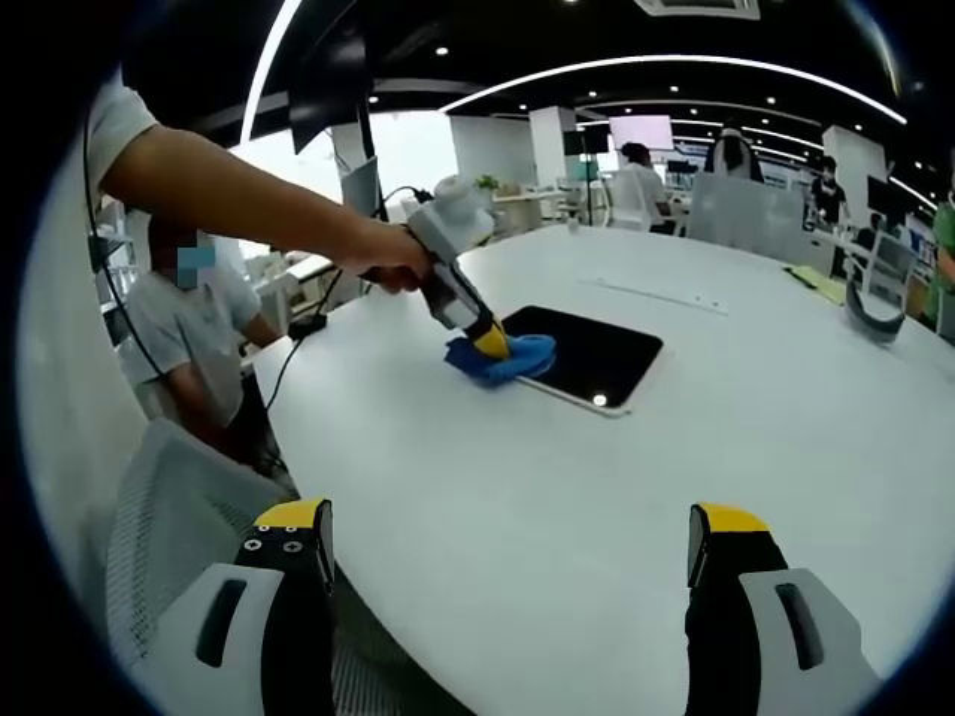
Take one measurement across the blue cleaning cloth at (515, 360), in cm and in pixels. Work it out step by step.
Real size ≈ 12.0 cm
Opposite edges: (448, 363), (554, 359)
Apparent size = √((554 − 448)² + (363 − 359)²) = 106 px
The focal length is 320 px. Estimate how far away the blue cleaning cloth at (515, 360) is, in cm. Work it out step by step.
Depth = focal length × real size ÷ apparent size = 320 × 12.0 ÷ 106 = 36.2 cm
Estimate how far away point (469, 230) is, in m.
0.271
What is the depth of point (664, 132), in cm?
203.4
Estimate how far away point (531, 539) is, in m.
0.189
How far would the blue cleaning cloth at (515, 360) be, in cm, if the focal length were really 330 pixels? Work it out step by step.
Depth = focal length × real size ÷ apparent size = 330 × 12.0 ÷ 106 = 37.4 cm
